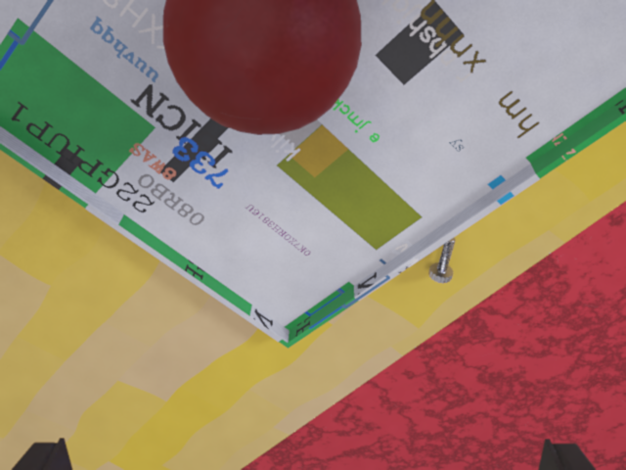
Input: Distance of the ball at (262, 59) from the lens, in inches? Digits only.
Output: 6.7
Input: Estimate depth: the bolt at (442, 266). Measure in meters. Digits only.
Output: 0.293
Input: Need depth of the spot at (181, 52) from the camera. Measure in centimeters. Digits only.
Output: 17.9
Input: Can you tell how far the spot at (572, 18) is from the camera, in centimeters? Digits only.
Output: 22.3
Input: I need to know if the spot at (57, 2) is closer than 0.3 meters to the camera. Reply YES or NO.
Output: YES
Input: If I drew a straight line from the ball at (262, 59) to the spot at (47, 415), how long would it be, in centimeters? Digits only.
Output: 33.5
